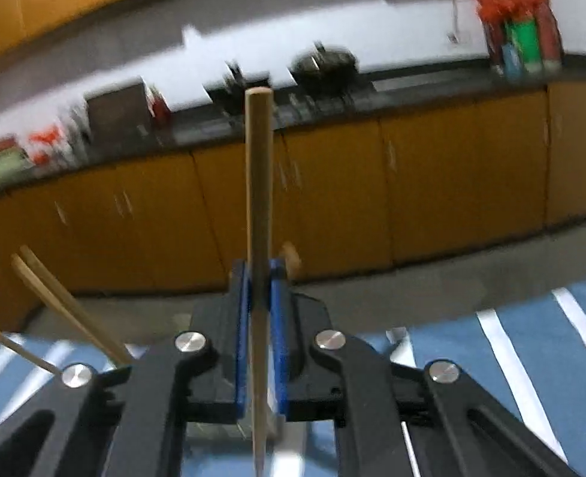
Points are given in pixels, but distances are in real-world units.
### Report the point-to-point distance between the spot at (482, 133) and the spot at (145, 191).
About 4.8 ft.

### Say the depth of the spot at (416, 148).
About 4.6 ft.

### What's the z-distance of the spot at (482, 133) from the camera?
About 4.4 ft.

